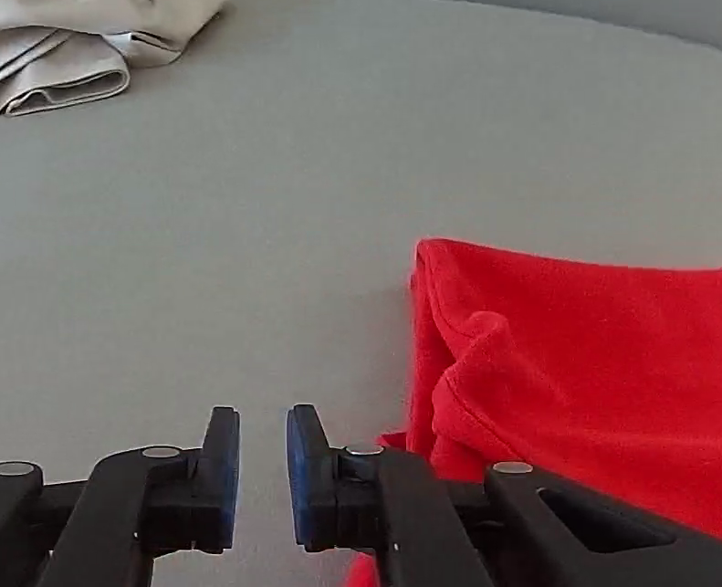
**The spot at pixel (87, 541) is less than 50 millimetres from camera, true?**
Nope.

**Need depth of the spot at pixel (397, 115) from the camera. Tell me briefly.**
The depth is 366 millimetres.

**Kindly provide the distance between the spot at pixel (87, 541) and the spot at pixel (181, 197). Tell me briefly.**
Looks like 252 millimetres.

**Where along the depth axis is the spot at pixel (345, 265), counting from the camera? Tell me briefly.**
That's 282 millimetres.

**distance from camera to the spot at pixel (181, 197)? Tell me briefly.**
Estimated at 306 millimetres.

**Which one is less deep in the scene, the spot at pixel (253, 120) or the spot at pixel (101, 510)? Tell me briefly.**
That's the spot at pixel (101, 510).

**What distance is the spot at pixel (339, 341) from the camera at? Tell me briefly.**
About 252 millimetres from the camera.

